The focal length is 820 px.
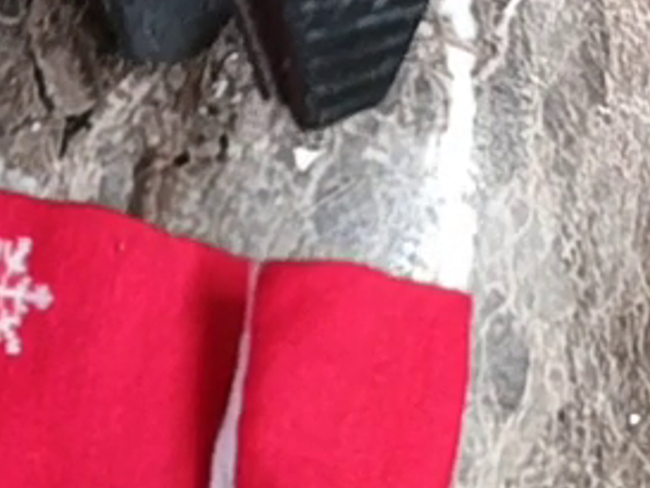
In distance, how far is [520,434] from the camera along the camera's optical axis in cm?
12.4

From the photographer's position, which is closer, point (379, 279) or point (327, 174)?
point (379, 279)

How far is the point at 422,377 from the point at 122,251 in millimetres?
41

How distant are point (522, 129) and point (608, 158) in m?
0.019

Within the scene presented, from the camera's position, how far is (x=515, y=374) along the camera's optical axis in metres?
0.126

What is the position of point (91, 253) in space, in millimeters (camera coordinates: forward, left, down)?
(101, 30, 1)

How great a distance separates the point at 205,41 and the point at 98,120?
0.019m

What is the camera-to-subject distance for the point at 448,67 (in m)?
0.133

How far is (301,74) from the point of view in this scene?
0.085 meters

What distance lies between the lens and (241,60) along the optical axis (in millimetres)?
121

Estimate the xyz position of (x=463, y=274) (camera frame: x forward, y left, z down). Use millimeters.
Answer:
(126, -21, 5)

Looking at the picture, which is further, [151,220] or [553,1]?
[553,1]

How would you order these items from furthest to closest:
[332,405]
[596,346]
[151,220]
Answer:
[596,346] > [151,220] > [332,405]

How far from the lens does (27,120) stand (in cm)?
10.8

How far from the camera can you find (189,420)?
98 mm

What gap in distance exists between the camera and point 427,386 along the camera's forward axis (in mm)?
98

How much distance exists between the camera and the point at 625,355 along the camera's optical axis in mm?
134

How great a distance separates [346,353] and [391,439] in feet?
0.039

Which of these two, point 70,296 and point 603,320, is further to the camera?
point 603,320

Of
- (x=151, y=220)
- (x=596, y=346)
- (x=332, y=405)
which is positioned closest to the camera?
(x=332, y=405)

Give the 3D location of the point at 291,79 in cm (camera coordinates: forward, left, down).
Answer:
(8.6, 0.3, -1.7)

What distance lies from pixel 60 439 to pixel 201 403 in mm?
18

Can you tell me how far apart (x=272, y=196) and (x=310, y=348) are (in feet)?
0.108
